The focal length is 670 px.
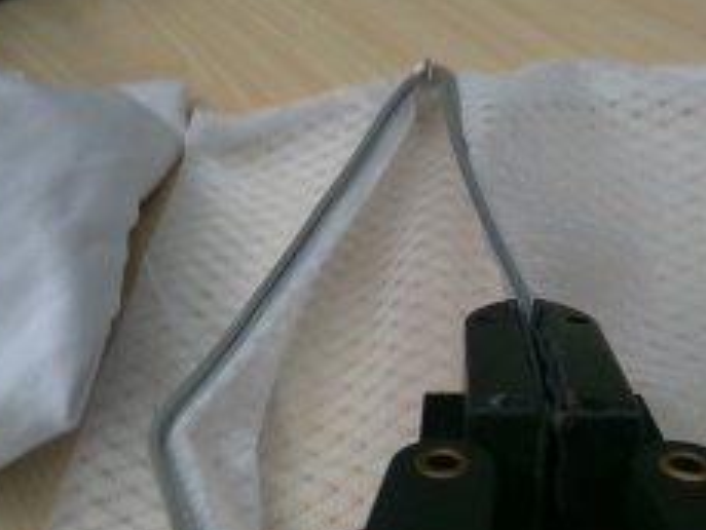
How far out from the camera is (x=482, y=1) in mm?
267

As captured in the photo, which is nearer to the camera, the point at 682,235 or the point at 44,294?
the point at 44,294

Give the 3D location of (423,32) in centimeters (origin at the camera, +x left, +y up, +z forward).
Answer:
(-2.8, 8.9, 26.1)

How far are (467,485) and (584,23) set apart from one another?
22.8 centimetres

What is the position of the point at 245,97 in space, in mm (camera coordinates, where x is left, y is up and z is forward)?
(37, 60, 254)

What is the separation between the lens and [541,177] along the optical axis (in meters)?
0.20

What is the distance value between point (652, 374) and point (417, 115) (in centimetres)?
11.3

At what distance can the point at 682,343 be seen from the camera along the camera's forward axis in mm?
156

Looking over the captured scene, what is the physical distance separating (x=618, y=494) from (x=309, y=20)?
24.7 cm

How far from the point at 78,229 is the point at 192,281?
0.05 metres

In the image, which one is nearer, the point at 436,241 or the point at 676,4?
the point at 436,241

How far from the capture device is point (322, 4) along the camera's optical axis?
0.28 m

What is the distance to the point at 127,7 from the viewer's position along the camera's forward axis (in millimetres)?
311

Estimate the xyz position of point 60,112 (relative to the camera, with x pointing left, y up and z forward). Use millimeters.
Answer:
(71, 37, 180)

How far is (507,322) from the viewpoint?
0.10 m

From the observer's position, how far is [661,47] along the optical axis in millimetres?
230

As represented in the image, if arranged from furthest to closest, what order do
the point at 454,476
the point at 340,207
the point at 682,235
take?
the point at 340,207
the point at 682,235
the point at 454,476

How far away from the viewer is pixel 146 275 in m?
0.21

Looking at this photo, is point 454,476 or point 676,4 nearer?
point 454,476

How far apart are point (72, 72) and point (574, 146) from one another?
19.8cm

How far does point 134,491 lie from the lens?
16.4cm

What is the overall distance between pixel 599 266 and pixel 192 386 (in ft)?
0.36

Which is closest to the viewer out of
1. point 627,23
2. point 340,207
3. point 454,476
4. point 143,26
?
point 454,476
